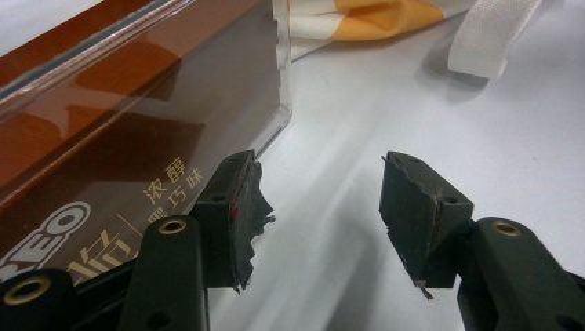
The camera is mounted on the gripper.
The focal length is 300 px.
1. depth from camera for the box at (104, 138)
That's 2.8 inches.
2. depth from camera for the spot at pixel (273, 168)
That's 5.3 inches.
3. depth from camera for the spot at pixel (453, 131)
That's 5.7 inches.
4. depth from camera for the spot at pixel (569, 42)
That's 7.2 inches.
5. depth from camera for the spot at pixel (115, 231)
That's 3.3 inches.
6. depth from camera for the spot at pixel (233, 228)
That's 2.7 inches.
